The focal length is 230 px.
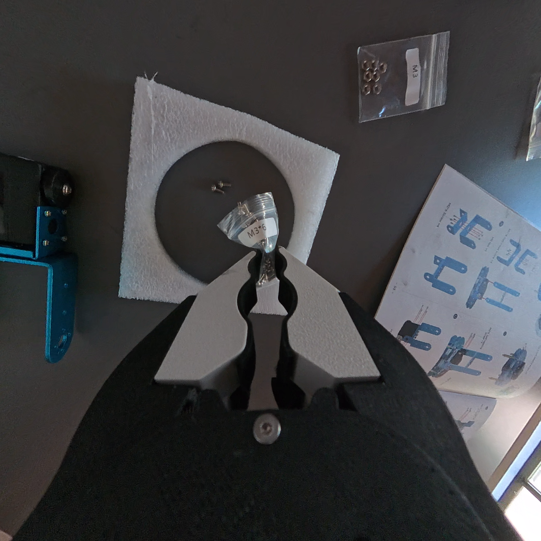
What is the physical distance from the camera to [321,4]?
0.13m

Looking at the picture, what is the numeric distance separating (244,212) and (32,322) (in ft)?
0.49

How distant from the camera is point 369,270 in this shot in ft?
0.64

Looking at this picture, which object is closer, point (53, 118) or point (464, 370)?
point (53, 118)

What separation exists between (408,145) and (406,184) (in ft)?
0.09

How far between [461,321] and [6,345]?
0.37 metres

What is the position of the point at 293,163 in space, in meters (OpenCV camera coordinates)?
(0.014, -0.067, 0.141)

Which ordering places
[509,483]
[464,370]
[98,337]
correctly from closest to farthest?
[98,337]
[464,370]
[509,483]

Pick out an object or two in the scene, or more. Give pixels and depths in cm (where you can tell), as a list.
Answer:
- foam ring (181, 122)
- small screw bag (254, 222): 12.3 cm

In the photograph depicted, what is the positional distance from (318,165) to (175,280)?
0.12 metres

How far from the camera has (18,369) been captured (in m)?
0.15

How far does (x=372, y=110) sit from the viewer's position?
153 mm

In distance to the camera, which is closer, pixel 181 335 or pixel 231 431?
pixel 231 431

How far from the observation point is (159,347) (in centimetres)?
7.3

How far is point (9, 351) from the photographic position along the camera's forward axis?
14.4 centimetres

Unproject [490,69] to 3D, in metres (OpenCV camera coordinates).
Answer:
(0.158, -0.144, 0.163)

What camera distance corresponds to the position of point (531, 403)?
35.1cm

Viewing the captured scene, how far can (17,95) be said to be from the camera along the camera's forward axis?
109 mm
